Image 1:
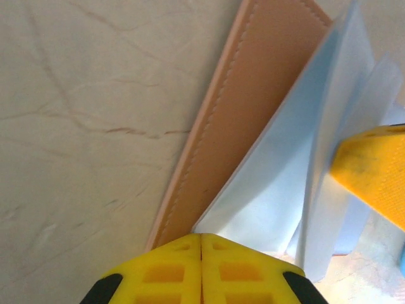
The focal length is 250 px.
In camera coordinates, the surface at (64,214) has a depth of 6.9 cm.
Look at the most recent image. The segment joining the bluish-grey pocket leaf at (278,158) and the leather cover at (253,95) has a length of 3.3 cm.
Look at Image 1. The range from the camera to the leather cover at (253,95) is 9.1 cm.
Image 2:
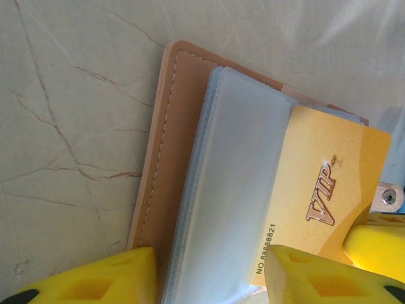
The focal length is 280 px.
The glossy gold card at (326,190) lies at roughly 12.3 cm from the camera.
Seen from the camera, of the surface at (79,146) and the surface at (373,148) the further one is the surface at (373,148).
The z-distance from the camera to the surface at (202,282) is 9.8 cm.
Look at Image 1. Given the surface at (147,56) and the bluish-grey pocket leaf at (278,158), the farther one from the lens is the bluish-grey pocket leaf at (278,158).
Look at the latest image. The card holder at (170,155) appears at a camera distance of 8.8 cm.
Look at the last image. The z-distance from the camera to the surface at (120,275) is 6.9 cm.
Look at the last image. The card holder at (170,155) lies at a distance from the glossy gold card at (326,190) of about 7.7 cm.
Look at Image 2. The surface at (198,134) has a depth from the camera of 8.7 cm.
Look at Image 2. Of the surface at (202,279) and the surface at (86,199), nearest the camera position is the surface at (86,199).
